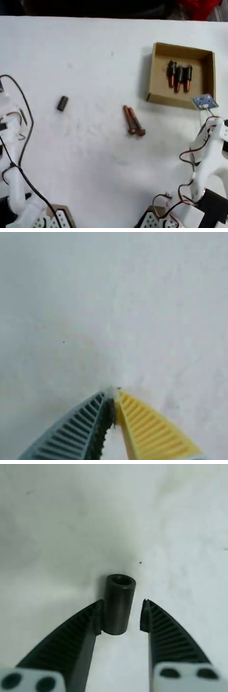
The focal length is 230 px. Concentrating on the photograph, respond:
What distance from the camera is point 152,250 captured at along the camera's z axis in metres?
0.188

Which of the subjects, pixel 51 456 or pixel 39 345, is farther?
pixel 39 345

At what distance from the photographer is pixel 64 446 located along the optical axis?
3.31 inches

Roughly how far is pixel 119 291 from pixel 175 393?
0.288 feet

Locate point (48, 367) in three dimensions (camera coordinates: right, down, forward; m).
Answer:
(-0.047, 0.015, 0.166)

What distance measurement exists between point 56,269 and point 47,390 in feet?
0.310

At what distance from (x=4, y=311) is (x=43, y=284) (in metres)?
0.035

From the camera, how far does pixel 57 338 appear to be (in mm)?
171

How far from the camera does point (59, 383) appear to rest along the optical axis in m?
0.163

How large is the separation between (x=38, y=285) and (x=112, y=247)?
0.067 meters

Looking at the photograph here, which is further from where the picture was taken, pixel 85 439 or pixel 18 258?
pixel 18 258

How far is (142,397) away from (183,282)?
9.5 cm

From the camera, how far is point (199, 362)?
16.4 cm

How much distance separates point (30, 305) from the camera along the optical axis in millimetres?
178

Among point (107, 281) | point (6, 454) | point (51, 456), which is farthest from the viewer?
point (107, 281)

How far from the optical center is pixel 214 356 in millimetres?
165

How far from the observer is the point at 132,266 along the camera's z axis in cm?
18.4

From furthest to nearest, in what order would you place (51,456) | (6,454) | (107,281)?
(107,281) → (6,454) → (51,456)

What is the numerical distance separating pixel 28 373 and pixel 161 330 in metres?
0.101

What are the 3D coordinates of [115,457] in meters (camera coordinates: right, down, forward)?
(0.001, 0.073, 0.151)

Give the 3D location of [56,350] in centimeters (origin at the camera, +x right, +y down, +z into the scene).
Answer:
(-4.2, 0.3, 16.9)

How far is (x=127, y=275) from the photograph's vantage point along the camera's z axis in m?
0.182
